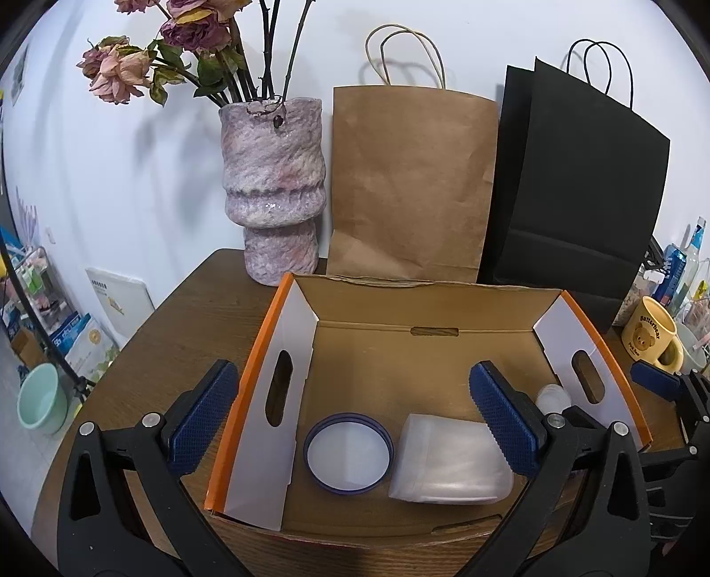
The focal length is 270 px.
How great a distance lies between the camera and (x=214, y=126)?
34.6cm

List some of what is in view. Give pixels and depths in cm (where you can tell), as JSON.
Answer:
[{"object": "brown paper bag", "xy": [411, 187], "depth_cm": 29.7}, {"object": "black paper bag", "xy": [573, 191], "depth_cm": 21.5}, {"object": "blue-rimmed round lid", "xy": [349, 453], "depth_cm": 18.0}, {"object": "open cardboard box", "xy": [426, 306], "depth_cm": 28.0}, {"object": "mint bowl", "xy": [42, 404]}, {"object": "clear plastic jar", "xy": [448, 462]}]

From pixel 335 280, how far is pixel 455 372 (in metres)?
0.153

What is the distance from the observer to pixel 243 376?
0.159 m

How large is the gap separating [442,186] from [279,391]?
0.872 ft

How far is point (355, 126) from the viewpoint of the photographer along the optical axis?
0.289 meters

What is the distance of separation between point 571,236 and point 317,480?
0.352 metres

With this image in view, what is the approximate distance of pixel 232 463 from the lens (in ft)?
0.375

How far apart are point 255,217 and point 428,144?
20.8 centimetres

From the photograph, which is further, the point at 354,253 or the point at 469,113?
the point at 354,253

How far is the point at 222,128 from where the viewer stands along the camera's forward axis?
0.243 metres

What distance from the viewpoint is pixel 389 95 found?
0.842 ft

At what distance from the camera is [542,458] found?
48 millimetres

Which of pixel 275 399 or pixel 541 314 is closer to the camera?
pixel 275 399

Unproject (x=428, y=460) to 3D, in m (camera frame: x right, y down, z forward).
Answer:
(0.048, 0.113, 0.142)

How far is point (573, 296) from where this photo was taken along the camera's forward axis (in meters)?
0.275

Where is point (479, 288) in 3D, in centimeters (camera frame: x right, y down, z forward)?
(13.0, 0.6, 26.3)

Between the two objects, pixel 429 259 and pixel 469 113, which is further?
pixel 429 259
